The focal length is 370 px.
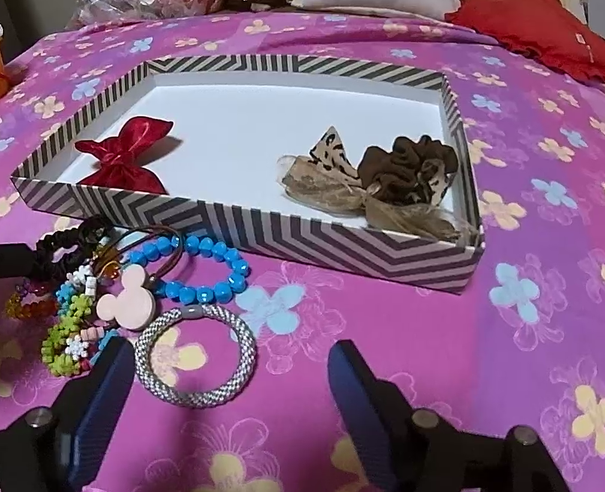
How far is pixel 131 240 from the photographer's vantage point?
0.713 feet

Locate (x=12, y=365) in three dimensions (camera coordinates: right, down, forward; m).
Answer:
(-0.163, 0.071, 0.153)

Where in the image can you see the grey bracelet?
(196,357)

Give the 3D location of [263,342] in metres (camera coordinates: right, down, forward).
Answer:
(-0.018, 0.046, 0.172)

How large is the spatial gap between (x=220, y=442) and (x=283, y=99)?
0.981 feet

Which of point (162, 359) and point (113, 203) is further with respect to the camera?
point (113, 203)

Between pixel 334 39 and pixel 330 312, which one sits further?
pixel 334 39

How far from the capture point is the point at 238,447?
0.138m

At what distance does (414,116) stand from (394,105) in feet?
0.082

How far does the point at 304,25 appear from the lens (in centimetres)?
50.4

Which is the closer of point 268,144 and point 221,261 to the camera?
point 221,261

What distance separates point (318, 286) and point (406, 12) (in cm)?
78.9

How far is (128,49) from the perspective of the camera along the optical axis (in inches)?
20.25

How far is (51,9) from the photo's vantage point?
1119mm

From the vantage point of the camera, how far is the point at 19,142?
0.335m

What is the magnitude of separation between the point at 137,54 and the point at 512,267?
0.596 metres

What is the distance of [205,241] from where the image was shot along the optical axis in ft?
0.674

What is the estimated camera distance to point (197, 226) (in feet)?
0.658
